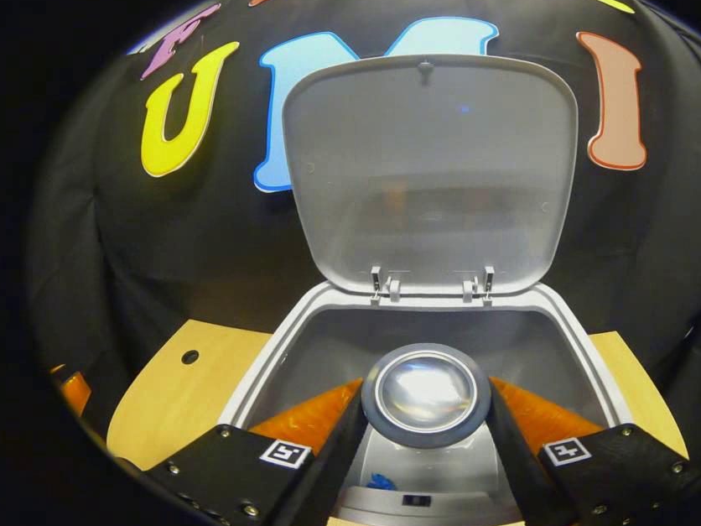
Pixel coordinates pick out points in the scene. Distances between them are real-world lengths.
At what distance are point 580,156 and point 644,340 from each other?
1.756ft

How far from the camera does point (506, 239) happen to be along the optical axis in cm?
16.0

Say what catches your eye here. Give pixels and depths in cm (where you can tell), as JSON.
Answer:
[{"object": "bin", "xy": [267, 363], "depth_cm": 15.2}, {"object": "small blue scrap", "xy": [382, 482]}, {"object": "lid", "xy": [430, 170], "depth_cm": 15.2}, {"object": "pop can", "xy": [426, 395], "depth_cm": 10.8}, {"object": "wooden table", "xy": [161, 397]}]

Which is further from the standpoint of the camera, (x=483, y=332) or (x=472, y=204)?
(x=483, y=332)

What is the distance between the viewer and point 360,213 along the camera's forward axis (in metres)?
0.184

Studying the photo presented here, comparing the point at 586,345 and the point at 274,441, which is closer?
the point at 274,441

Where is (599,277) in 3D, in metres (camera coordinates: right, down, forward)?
(0.442, 0.027, 0.326)

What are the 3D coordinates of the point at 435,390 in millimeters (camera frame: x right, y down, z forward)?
(36, 68, 108)

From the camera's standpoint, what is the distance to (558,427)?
6.2 cm

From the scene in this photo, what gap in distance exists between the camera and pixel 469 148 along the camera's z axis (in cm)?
13.6

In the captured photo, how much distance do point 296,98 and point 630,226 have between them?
0.527m

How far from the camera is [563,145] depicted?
110 mm

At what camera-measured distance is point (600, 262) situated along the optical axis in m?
0.314

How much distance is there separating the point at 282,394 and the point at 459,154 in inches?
8.11

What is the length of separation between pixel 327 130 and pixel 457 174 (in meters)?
0.090

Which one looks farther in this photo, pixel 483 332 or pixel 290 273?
pixel 290 273

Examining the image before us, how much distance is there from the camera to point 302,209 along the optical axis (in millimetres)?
196

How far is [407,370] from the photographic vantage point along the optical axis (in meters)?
0.118
